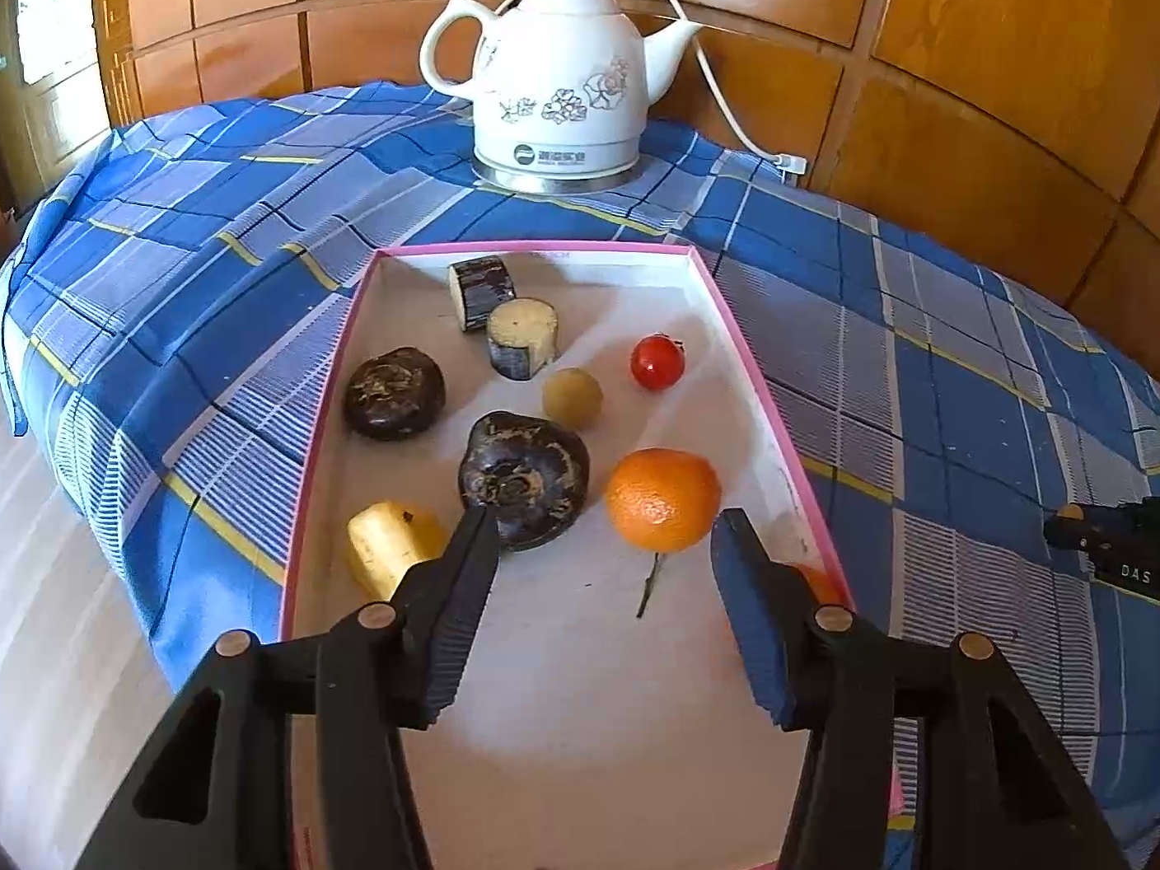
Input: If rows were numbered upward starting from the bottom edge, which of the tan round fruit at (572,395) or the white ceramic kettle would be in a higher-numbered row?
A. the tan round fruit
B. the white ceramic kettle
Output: B
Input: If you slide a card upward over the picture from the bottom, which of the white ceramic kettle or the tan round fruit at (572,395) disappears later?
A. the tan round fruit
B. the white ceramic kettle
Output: B
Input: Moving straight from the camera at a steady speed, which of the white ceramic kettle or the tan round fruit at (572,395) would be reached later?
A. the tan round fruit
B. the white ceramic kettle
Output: B
